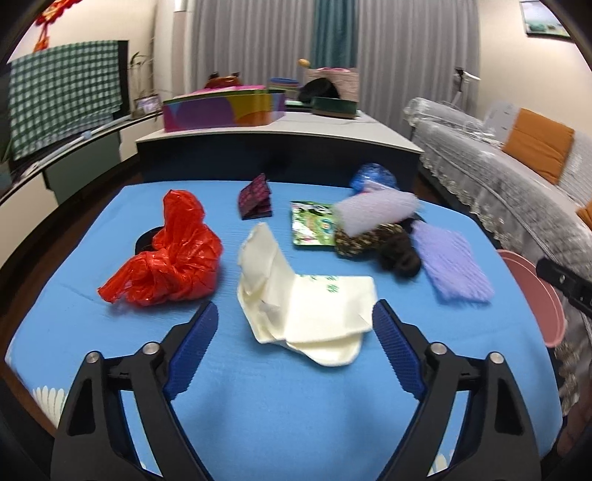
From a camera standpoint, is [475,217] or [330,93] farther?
[475,217]

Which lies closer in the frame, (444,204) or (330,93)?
(330,93)

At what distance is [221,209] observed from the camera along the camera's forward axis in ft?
1.082

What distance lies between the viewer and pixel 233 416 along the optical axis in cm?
12.0

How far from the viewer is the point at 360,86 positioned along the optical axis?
1.687 meters

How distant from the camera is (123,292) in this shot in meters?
0.165

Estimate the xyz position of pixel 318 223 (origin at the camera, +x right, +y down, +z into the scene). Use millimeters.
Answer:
(27, -22, 278)

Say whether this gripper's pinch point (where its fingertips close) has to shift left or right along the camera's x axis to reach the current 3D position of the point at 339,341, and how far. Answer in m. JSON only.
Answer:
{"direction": "right", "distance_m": 0.034}

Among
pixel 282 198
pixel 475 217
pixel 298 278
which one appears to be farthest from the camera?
pixel 475 217

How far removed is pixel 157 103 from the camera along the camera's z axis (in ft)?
4.324

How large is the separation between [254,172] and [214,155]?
0.083 m

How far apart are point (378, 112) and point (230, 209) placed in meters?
2.078

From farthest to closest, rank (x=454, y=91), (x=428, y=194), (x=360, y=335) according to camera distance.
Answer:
(x=454, y=91), (x=428, y=194), (x=360, y=335)

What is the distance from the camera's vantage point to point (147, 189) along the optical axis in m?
0.393

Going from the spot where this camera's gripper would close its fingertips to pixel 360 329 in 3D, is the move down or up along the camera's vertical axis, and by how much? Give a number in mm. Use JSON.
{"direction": "down", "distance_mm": 33}

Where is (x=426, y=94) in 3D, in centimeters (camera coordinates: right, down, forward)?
(125.6, -142.0, 159.5)

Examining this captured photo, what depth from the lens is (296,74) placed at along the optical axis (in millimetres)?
1678

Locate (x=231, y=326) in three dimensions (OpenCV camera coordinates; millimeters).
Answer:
(-56, 73, 181)

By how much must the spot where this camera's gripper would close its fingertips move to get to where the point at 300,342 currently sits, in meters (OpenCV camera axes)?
(0.004, 0.043, 0.032)

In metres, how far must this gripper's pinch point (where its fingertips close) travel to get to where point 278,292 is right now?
0.047

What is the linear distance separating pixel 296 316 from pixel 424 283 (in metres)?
0.151

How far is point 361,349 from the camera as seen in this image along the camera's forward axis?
0.168 meters

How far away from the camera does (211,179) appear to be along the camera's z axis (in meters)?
0.415

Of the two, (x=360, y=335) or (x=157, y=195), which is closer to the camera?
(x=360, y=335)

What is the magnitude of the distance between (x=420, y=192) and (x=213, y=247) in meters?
1.332

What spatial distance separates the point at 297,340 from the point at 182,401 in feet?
0.341

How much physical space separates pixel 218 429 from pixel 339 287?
16.4cm
